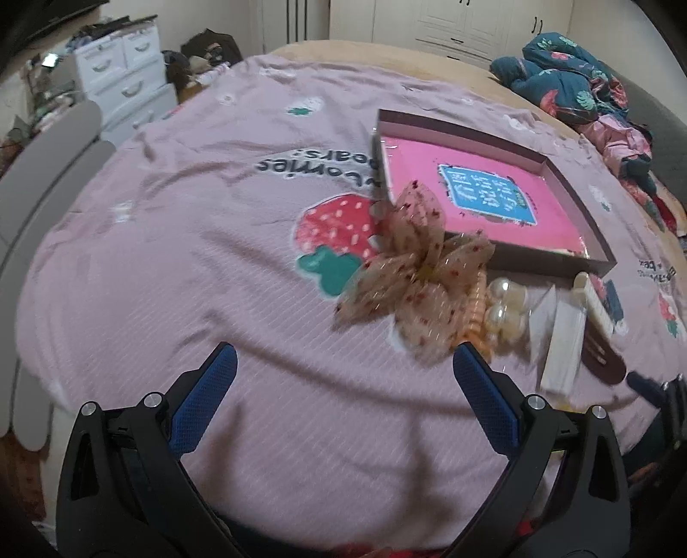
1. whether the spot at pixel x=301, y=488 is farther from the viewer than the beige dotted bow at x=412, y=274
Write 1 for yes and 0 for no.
0
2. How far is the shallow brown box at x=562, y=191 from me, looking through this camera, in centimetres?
The camera sees the shallow brown box at x=562, y=191 at a depth of 28.9 cm.
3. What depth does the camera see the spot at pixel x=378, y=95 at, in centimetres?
The z-distance from the camera to the spot at pixel x=378, y=95 is 39.6 cm.
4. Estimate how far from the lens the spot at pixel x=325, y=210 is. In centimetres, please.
The depth of the spot at pixel x=325, y=210 is 22.8 cm.
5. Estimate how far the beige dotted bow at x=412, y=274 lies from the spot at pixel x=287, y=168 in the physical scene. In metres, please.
Going straight from the spot at pixel x=287, y=168 to the beige dotted bow at x=412, y=274 covers 0.179 m.
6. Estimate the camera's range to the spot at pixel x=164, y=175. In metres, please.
The z-distance from the camera to the spot at pixel x=164, y=175 is 0.243 m.
